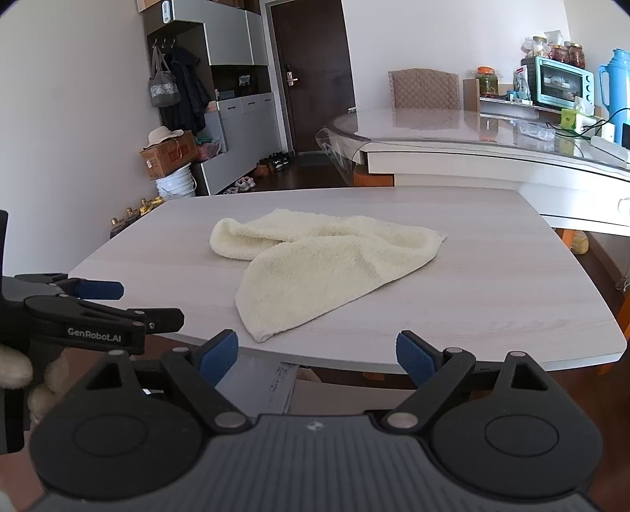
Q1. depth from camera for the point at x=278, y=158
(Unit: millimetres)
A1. 3246

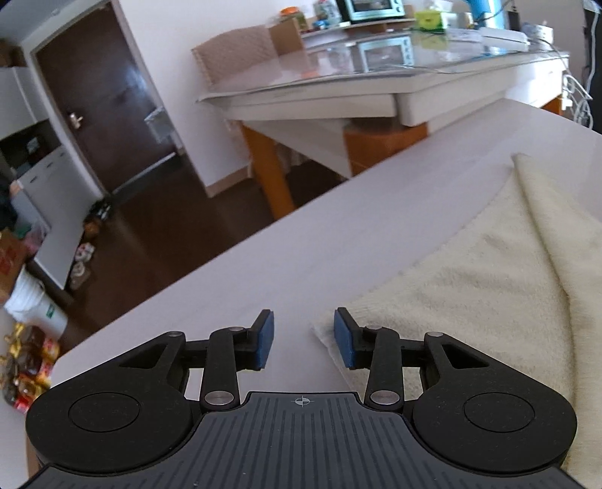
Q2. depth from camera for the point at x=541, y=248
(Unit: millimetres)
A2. 153

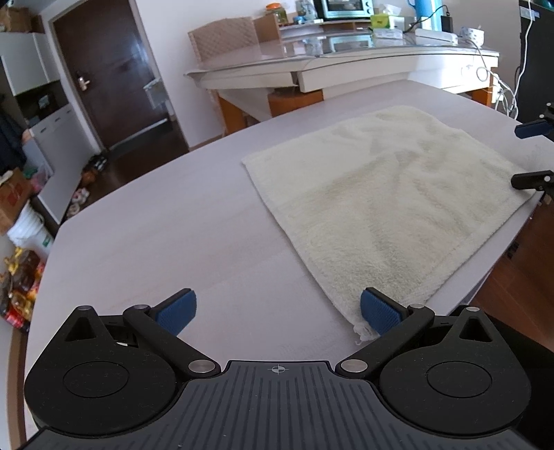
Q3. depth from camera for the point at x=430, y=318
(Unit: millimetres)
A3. 82

